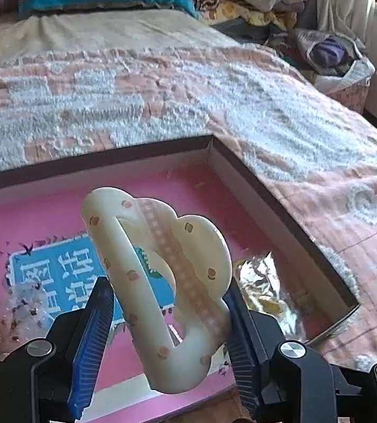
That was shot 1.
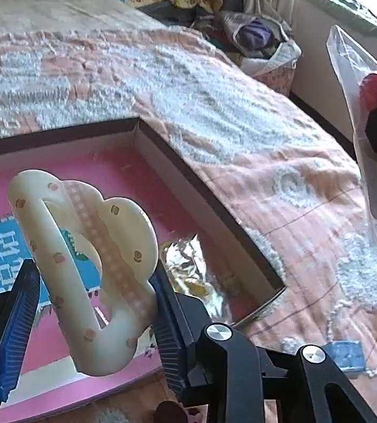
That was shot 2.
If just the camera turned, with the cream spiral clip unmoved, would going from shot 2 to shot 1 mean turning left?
yes
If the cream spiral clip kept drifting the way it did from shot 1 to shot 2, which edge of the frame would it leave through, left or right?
left
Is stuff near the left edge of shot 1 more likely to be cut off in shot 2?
yes
